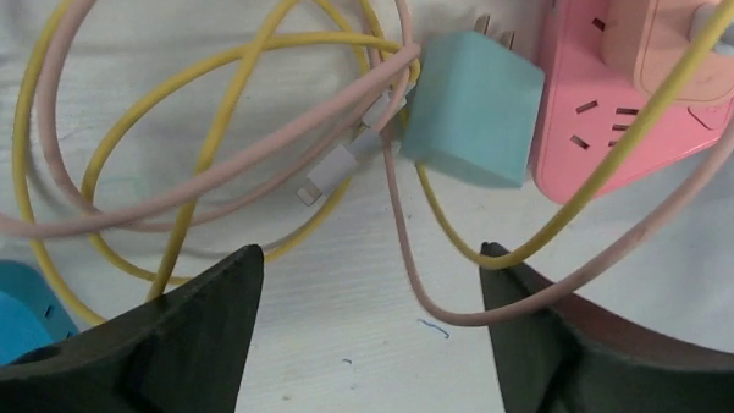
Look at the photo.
Prompt: Is the teal plug to your left, gripper-wise?
Response: no

Prompt: Depth to the teal plug, please.
Response: approx. 15.1 cm

